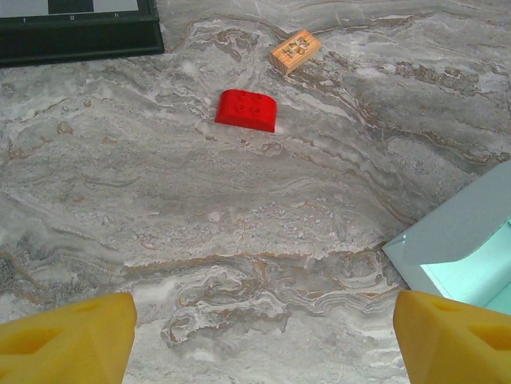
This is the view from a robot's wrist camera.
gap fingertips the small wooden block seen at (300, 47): 13.5 inches
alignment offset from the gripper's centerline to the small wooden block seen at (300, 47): Right: 1.7 inches; up: 2.6 inches
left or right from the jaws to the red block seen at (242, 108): Left
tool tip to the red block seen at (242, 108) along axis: 9.9 inches
